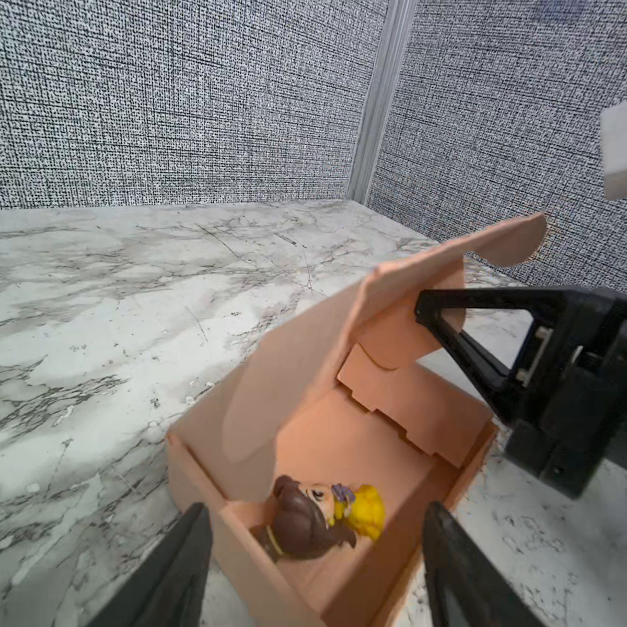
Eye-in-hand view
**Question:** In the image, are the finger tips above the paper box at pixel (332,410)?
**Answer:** No.

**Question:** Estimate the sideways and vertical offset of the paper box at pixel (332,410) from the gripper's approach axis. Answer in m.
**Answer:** It's 0.015 metres right and 0.073 metres down.

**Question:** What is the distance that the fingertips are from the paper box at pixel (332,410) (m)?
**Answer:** I'd put it at 0.146 metres.

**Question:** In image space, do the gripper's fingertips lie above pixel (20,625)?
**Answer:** Yes.

